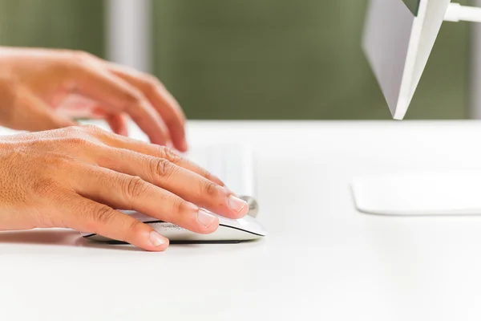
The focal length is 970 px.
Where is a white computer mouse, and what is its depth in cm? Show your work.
Pixel: (185, 235)
Endpoints: (81, 233), (265, 230)
Span in the image = √((265 − 81)² + (233 − 230)²) = 184 px
Real span ≈ 11.2 cm
Distance = focal length × real span ÷ span in the image = 970 × 11.2 ÷ 184 = 59.0 cm
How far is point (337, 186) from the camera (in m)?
0.725
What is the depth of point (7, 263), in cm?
56.1
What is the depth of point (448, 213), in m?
0.653
